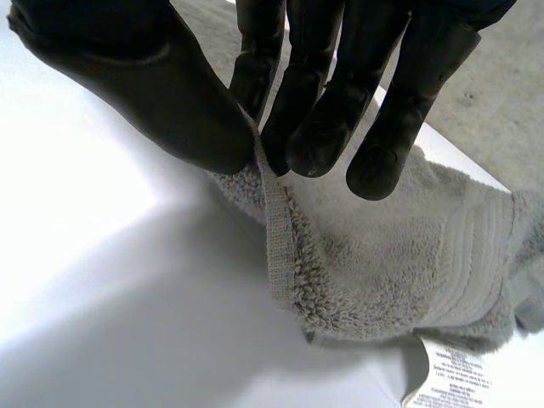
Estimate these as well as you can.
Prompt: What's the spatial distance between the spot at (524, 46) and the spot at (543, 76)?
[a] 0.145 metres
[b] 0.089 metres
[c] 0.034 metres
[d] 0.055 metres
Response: [d] 0.055 metres

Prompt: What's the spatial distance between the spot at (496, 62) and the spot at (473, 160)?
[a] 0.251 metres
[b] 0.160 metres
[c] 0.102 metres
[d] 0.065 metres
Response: [b] 0.160 metres

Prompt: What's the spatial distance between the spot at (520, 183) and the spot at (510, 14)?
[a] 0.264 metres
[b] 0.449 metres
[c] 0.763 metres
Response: [a] 0.264 metres

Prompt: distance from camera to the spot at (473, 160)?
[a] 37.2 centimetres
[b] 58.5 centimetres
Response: [b] 58.5 centimetres

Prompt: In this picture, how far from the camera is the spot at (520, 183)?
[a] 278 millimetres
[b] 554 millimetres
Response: [b] 554 millimetres

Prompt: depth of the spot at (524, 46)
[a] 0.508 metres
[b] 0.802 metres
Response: [a] 0.508 metres

